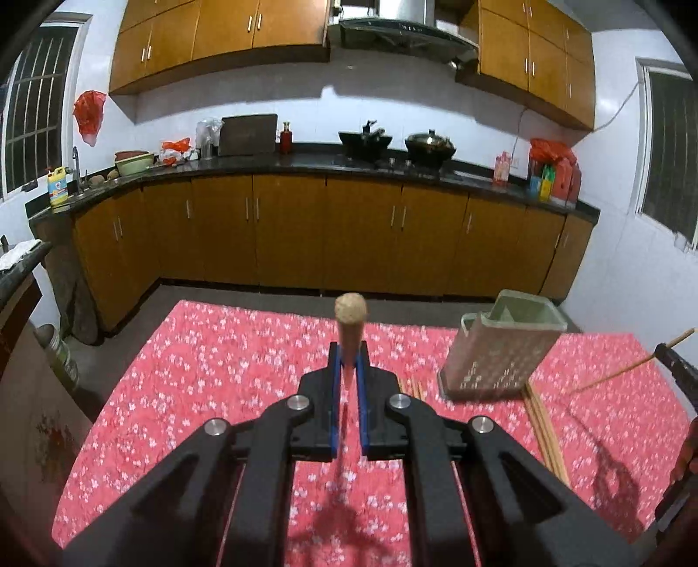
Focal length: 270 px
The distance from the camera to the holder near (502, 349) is 0.3 metres.
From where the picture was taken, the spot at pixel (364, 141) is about 1.3 metres away.
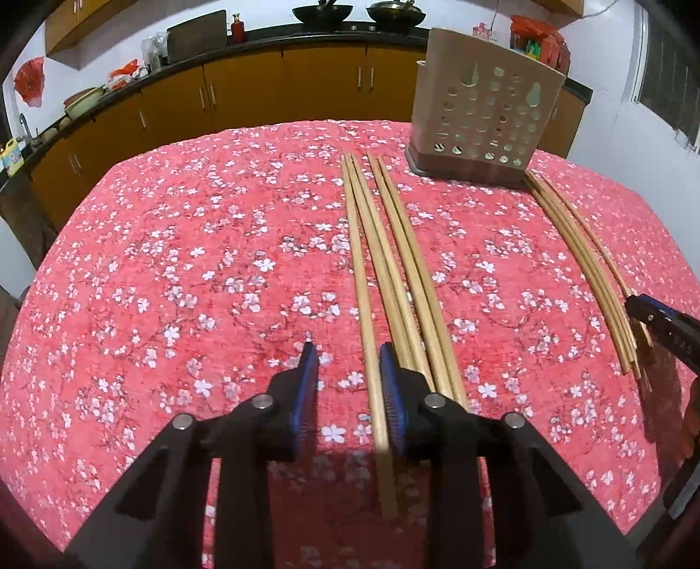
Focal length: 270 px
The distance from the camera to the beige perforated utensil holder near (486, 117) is 0.2 metres.
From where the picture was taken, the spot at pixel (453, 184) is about 0.2 metres away.
